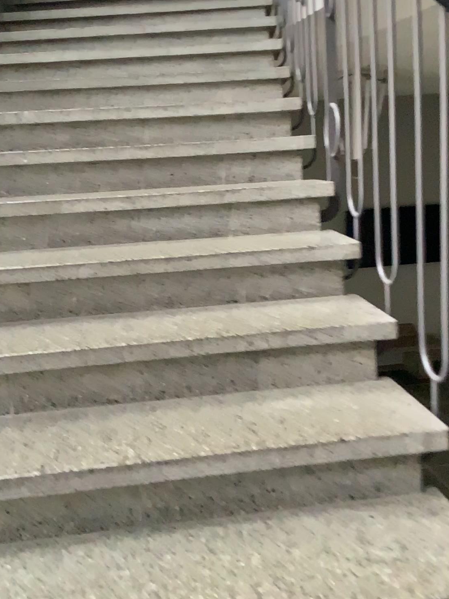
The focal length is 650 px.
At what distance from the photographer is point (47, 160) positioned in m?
2.38

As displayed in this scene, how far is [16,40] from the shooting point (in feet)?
11.2

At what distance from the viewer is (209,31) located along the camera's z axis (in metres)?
3.36

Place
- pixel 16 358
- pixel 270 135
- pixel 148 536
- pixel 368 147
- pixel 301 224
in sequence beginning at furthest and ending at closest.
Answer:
1. pixel 270 135
2. pixel 301 224
3. pixel 368 147
4. pixel 16 358
5. pixel 148 536

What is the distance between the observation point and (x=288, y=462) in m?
1.35

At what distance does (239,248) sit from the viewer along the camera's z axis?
6.43ft

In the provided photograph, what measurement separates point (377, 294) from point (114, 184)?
3.34 feet

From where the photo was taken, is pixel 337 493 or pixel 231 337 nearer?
pixel 337 493

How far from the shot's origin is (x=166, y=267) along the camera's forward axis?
1.87 meters

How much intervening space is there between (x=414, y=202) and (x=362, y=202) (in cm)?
35

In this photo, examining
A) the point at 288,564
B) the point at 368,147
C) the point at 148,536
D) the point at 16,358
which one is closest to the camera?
the point at 288,564

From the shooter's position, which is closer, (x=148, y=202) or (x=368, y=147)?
(x=368, y=147)

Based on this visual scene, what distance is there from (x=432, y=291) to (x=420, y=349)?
0.14 meters

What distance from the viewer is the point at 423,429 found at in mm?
1390

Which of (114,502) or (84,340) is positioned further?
(84,340)

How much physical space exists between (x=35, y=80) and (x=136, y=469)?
228 centimetres

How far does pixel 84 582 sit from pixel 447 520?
0.72m

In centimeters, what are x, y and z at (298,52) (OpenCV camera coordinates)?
(32, -107, 275)

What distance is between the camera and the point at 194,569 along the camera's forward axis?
1.21 m

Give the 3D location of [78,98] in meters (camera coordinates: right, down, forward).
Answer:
(-0.65, -0.89, 2.85)

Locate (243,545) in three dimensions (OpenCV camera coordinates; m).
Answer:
(0.04, 0.48, 1.29)

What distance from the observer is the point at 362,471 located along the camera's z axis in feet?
4.58

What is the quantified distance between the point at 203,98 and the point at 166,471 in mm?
1837
